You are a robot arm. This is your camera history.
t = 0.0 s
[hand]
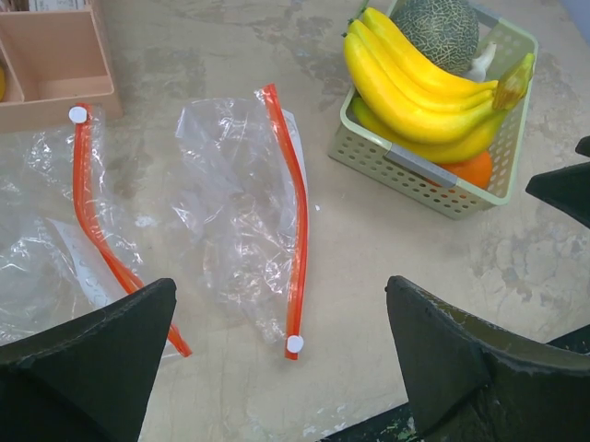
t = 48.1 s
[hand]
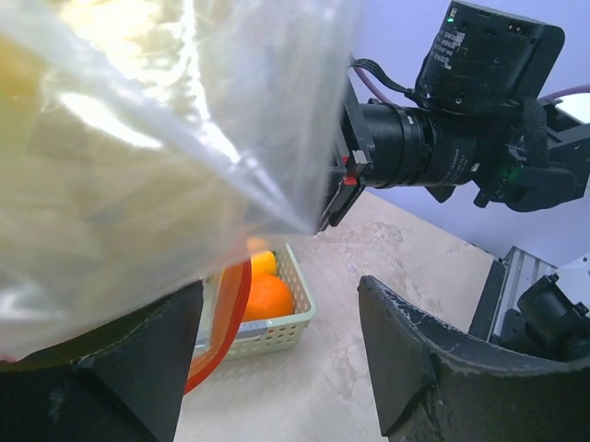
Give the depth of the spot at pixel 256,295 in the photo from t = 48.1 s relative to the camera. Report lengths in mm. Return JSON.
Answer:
{"answer_mm": 442}
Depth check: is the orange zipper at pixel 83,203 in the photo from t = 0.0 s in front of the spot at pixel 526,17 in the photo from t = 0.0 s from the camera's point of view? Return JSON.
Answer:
{"answer": true}
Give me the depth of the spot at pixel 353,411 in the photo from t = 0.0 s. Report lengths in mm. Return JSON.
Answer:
{"answer_mm": 358}
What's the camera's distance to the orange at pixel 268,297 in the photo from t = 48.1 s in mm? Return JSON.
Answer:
{"answer_mm": 441}
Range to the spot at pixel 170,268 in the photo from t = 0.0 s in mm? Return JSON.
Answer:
{"answer_mm": 367}
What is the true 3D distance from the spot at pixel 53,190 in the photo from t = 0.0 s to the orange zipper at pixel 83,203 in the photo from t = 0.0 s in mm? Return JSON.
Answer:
{"answer_mm": 82}
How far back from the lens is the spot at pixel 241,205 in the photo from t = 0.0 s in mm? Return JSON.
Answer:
{"answer_mm": 406}
